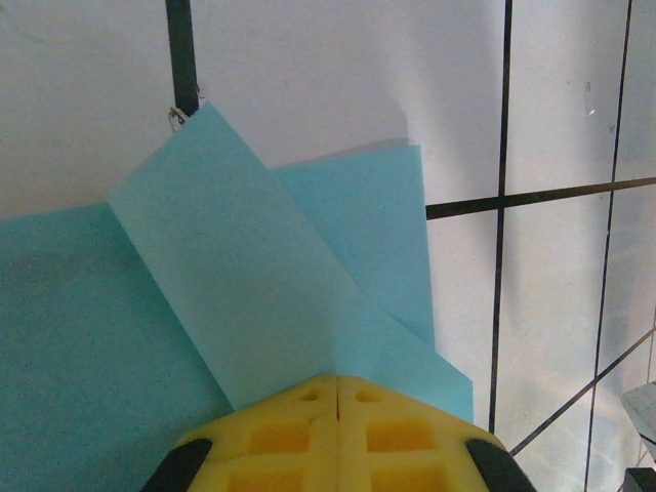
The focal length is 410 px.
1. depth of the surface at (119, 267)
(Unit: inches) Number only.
2.5
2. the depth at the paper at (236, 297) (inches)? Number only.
2.9
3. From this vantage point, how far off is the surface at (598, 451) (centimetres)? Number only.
22.7
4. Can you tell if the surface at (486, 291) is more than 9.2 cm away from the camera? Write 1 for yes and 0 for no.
1
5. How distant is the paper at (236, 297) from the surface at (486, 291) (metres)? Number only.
0.090
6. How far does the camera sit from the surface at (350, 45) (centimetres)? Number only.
8.6
